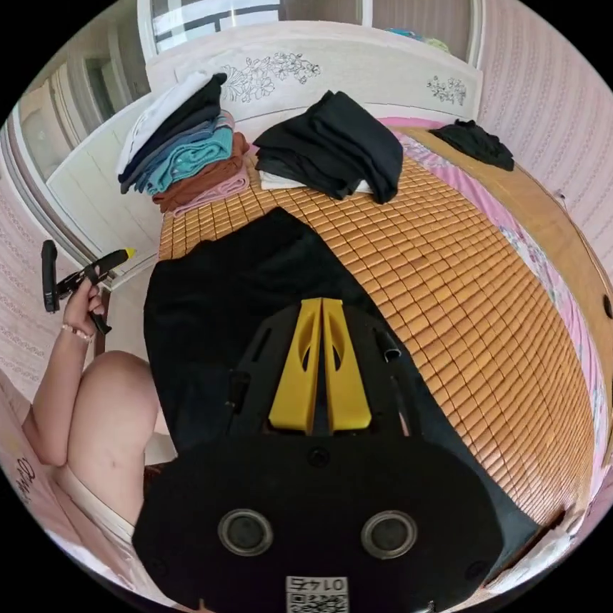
the surface at (x=496, y=259) depth estimate: 297 mm
farther one between the surface at (x=197, y=211) and the surface at (x=269, y=174): the surface at (x=197, y=211)
the surface at (x=252, y=327) distance from lens: 283 mm
greater camera distance (the surface at (x=309, y=261), the surface at (x=406, y=172)): the surface at (x=406, y=172)
estimated depth of the surface at (x=186, y=230): 400 mm
the surface at (x=252, y=327) ↔ the surface at (x=496, y=259) distance: 493 mm
